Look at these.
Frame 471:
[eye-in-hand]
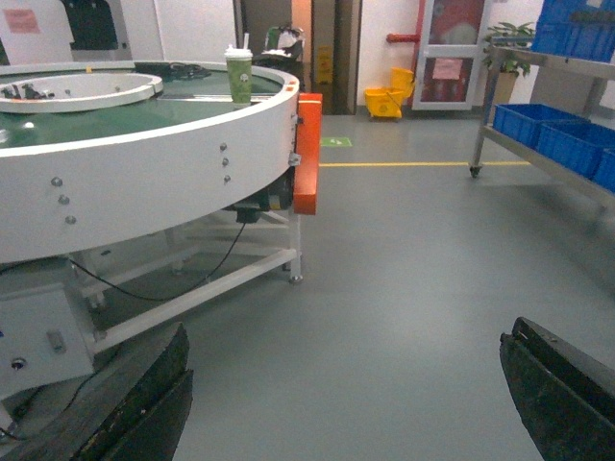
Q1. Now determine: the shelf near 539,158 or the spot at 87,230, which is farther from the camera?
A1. The shelf near 539,158.

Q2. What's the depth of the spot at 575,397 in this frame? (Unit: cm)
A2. ~8.1 centimetres.

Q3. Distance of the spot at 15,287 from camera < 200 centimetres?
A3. Yep.

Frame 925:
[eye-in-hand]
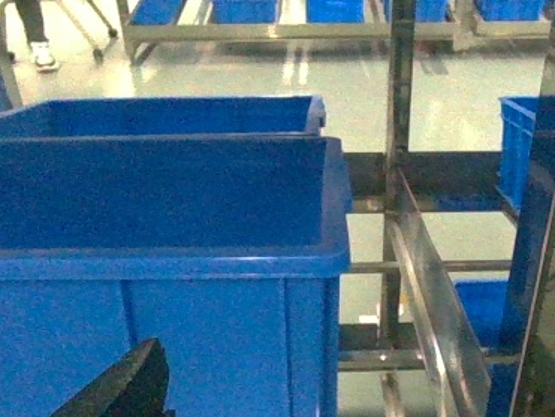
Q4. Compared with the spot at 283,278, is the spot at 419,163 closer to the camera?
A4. Nope.

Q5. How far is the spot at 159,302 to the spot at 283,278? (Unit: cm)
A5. ~8.1 centimetres.

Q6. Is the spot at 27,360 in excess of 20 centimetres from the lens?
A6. Yep.

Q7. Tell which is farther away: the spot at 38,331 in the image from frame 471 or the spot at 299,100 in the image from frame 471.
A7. The spot at 299,100 in the image from frame 471.

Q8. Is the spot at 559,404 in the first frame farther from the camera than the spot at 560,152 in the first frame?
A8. Nope.

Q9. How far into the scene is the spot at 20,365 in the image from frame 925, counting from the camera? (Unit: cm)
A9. ~42.5 centimetres.

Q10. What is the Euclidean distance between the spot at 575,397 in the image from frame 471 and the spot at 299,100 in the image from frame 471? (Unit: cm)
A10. ~142.8 centimetres.

